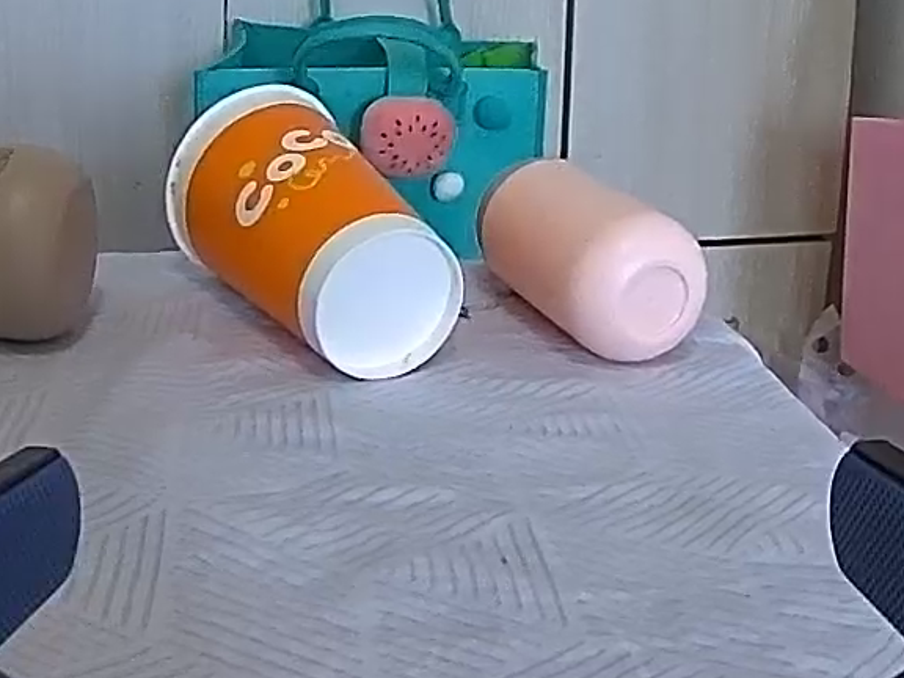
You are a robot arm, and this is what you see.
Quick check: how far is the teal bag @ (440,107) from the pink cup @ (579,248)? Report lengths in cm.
About 53.5 centimeters
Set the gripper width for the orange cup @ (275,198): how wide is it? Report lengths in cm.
About 6.9 centimeters
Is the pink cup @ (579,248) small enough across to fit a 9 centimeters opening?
Yes
